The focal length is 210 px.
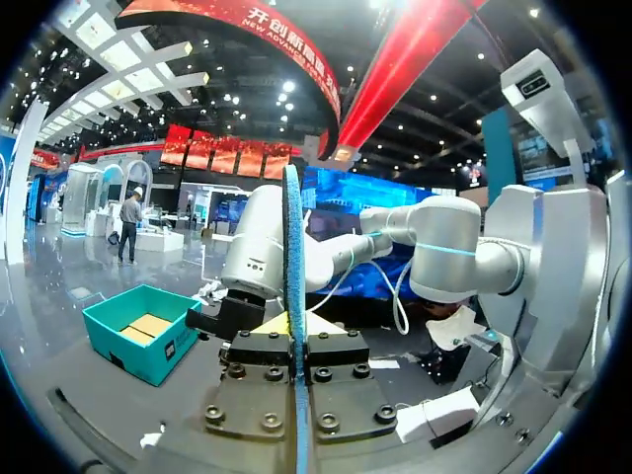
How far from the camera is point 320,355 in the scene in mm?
76

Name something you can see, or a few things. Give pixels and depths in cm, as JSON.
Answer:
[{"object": "insole", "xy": [292, 247], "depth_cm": 9.5}]

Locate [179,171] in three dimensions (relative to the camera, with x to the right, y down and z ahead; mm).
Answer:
(-4364, -2186, 5825)

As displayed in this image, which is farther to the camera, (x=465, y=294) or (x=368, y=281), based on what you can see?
(x=368, y=281)

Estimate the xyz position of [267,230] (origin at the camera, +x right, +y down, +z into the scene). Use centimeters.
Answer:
(-6.4, -0.9, 31.4)

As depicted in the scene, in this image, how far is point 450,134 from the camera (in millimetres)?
4978

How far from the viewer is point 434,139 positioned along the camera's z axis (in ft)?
17.87

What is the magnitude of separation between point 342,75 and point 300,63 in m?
1.49

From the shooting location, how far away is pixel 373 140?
640.4 centimetres

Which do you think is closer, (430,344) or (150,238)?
(430,344)

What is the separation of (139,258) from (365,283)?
478.1 centimetres

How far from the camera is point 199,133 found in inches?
233.56

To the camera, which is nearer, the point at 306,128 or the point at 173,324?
the point at 173,324

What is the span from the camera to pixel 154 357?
1.146 ft

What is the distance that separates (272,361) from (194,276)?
13.728ft

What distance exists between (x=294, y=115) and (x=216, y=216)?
13.001ft

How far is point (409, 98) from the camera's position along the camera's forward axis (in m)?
4.25

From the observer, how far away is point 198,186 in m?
6.07
